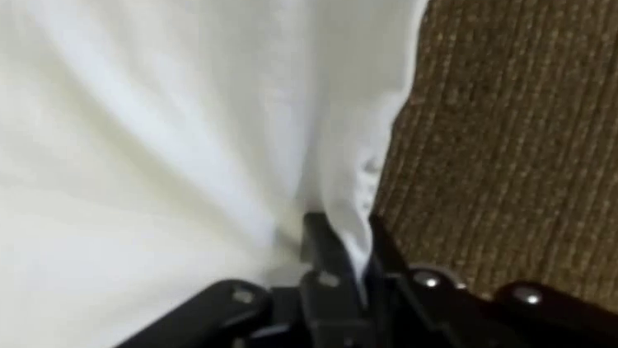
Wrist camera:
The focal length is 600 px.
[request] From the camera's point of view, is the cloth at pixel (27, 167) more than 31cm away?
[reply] No
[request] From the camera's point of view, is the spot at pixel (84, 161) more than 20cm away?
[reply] No
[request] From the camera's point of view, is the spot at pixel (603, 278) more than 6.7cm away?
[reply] Yes
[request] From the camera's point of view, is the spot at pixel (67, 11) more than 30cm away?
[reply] No
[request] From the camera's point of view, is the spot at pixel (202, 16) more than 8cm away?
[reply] Yes
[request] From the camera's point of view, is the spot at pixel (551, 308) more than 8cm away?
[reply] Yes
